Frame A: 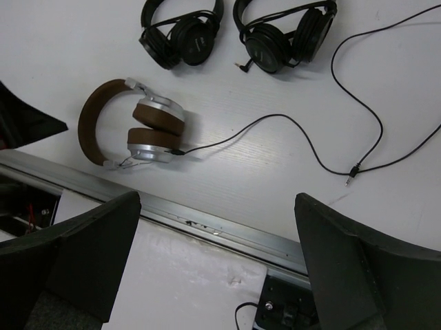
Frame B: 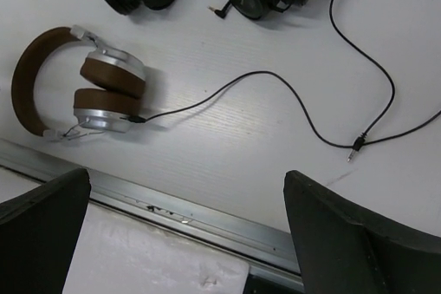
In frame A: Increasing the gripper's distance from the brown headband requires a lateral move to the right.
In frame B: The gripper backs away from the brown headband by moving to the right.
